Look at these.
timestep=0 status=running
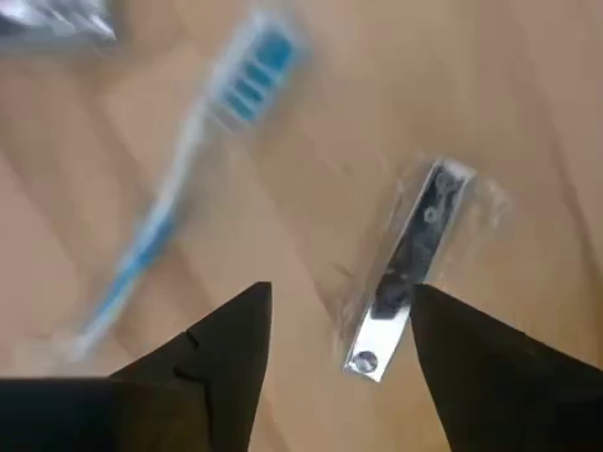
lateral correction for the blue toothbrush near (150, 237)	7 centimeters to the left
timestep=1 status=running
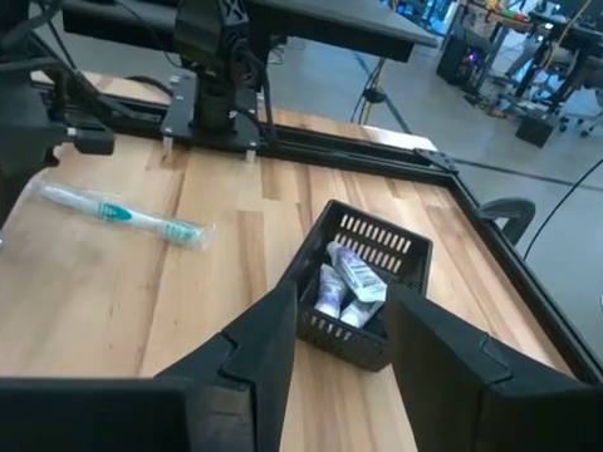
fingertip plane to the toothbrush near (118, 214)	28 centimeters
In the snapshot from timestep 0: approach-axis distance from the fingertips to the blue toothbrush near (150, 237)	5 centimeters
